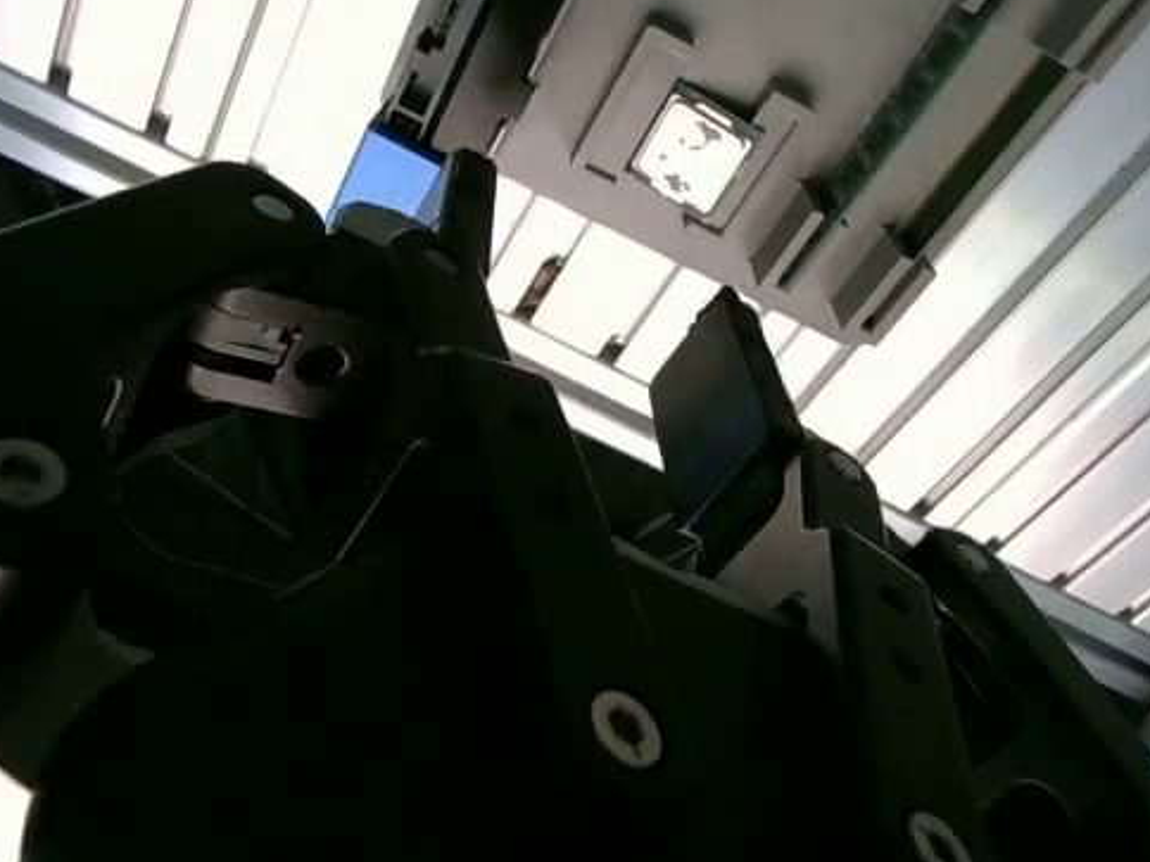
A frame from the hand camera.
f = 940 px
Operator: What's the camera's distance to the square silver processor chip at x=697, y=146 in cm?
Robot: 32.5
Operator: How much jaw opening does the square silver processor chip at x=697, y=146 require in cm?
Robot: 3.2
